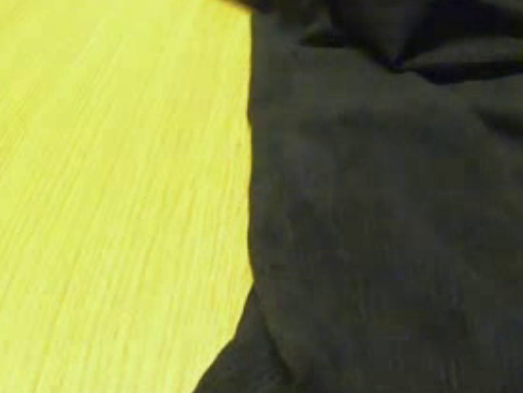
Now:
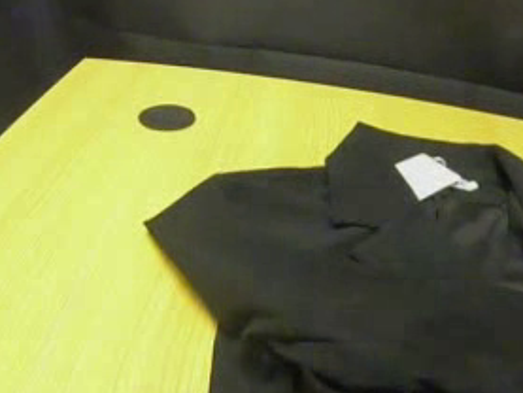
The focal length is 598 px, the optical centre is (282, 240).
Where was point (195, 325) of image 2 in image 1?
[229, 15]
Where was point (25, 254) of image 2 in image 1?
out of view
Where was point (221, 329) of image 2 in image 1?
[255, 9]
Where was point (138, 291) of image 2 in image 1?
[180, 0]
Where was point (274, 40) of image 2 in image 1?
out of view
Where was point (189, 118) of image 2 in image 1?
out of view
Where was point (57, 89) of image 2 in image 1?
out of view
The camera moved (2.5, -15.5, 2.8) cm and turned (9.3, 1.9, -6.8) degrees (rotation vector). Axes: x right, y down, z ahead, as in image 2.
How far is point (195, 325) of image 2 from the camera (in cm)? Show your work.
Same point in image 1: (229, 15)
Lens distortion: too large to triangulate
Estimated depth ~ 32.6 cm
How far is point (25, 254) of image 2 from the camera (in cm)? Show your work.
Same point in image 1: out of view, so can't triangulate
Estimated depth ~ 35.4 cm
